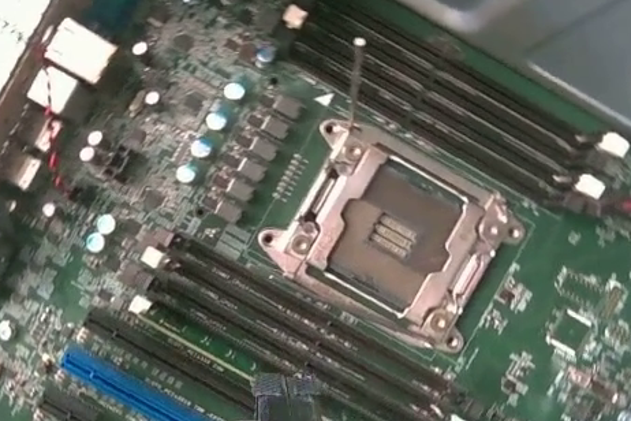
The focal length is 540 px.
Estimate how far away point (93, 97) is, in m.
0.233
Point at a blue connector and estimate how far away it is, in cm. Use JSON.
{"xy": [107, 379], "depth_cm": 22.9}
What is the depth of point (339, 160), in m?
0.234
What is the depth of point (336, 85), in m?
0.236
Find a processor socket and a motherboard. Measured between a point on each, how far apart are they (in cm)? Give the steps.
Processor socket: pixel (392, 235), depth ≈ 23.8 cm
Motherboard: pixel (302, 183), depth ≈ 23.9 cm
Offset across the image ≈ 4.6 cm
Depth offset = 23.9 − 23.8 = 0.1 cm
Straight-line distance = √(offset across the image² + depth offset²) = √(4.6² + 0.1²) = 4.6 cm
